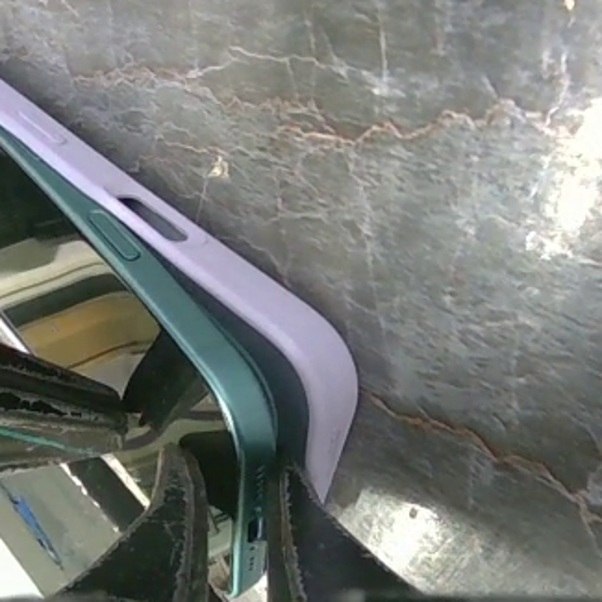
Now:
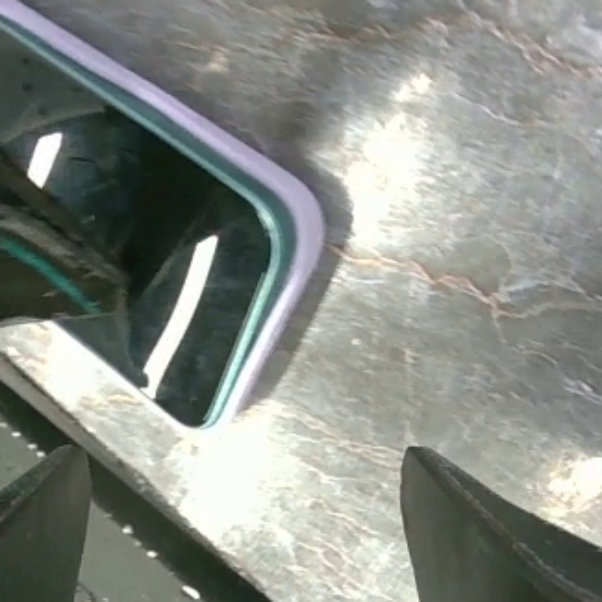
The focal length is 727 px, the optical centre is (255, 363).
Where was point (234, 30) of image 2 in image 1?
[229, 129]
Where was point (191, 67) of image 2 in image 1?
[196, 173]
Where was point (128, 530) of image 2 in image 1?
out of view
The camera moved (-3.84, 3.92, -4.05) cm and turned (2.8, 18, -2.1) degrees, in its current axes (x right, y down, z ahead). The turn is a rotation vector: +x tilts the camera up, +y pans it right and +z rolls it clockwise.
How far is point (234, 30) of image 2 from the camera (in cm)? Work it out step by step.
Same point in image 1: (229, 129)
Lens distortion: small
Corrected for the turn = (229, 129) rotated by (-2.8, -18, 2.1) degrees = (1, 150)
Parallax in x = 1 − 234 = -233 px
Pixels from centre = 1 − 255 = -254 px
Depth = (focal length × move right − pixels from centre × move ahead) / parallax = (727 × (-3.84) − (-254) × (-4.05)) / (-233) = (-2791.68 − 1028.7) / (-233) = -3820.38 / (-233) = 16.4 cm
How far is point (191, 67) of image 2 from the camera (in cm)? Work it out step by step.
Same point in image 1: (196, 173)
Lens distortion: small
Corrected for the turn = (196, 173) rotated by (-2.8, -18, 2.1) degrees = (-39, 191)
Parallax in x = -39 − 191 = -230 px
Pixels from centre = -39 − 255 = -294 px
Depth = (focal length × move right − pixels from centre × move ahead) / parallax = (727 × (-3.84) − (-294) × (-4.05)) / (-230) = (-2791.68 − 1190.7) / (-230) = -3982.38 / (-230) = 17.3 cm
